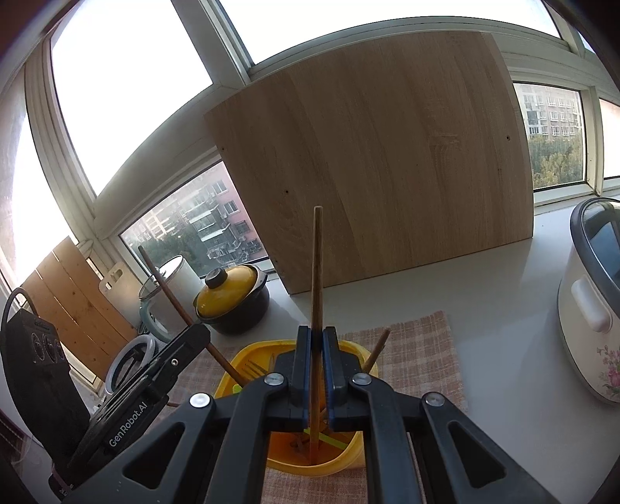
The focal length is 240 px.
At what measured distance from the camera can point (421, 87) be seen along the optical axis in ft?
0.840

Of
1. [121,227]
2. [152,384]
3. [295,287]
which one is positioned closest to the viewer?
[152,384]

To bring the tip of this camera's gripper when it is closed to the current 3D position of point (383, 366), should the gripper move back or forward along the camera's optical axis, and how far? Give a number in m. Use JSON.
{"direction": "forward", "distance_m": 0.171}

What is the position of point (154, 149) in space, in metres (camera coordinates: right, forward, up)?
(-0.364, 0.407, 0.276)

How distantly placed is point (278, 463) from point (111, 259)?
0.891 metres

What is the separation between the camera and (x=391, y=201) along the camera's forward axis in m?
0.369

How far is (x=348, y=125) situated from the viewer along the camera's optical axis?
1.037 ft

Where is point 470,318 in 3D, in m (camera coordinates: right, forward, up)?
(0.234, 0.293, -0.071)

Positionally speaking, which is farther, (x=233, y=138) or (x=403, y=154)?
(x=233, y=138)

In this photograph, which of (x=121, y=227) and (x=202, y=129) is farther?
(x=121, y=227)

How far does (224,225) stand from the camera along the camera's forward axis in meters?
0.609

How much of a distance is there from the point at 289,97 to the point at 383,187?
0.699 ft

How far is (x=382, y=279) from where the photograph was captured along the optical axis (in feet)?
1.442

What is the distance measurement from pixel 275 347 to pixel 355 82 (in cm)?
37.8

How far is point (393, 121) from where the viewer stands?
0.981 feet

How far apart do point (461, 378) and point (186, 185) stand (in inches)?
27.39

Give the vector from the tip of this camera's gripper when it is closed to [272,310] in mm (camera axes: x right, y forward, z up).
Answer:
(-84, 367, -50)

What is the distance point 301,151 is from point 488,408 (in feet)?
1.475

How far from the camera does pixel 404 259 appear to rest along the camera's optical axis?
0.421 m

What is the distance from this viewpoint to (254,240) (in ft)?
2.055

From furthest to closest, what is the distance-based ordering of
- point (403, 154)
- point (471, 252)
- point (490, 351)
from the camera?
point (471, 252)
point (403, 154)
point (490, 351)

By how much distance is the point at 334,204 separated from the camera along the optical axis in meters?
0.393

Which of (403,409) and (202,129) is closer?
(403,409)

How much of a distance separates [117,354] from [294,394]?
849 millimetres

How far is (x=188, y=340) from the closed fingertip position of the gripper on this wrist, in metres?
0.093

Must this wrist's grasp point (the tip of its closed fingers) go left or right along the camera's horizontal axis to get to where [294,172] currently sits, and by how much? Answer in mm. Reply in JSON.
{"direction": "left", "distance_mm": 30}

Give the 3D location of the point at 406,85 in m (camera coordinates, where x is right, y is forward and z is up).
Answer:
(0.143, 0.261, 0.281)
